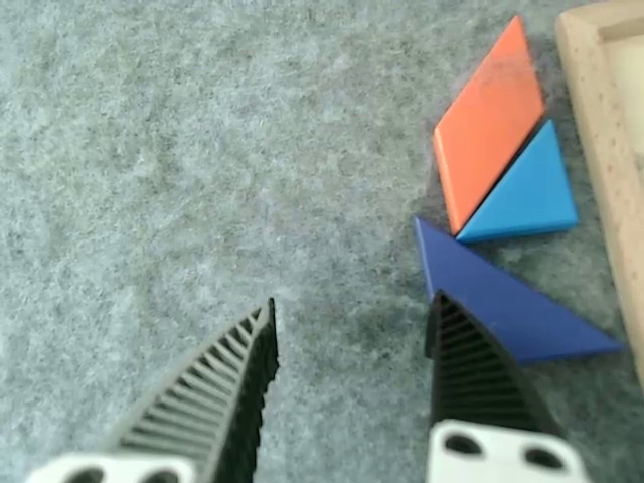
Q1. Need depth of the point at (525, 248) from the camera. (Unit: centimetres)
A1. 14.1 centimeters

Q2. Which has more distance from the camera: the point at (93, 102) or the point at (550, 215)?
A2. The point at (93, 102)

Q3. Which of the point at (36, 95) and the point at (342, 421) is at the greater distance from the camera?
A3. The point at (36, 95)

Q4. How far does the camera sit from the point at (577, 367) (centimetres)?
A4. 13.1 centimeters

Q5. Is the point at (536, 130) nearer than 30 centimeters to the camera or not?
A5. Yes

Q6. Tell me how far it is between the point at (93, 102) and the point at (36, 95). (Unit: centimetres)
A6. 3.3 centimeters

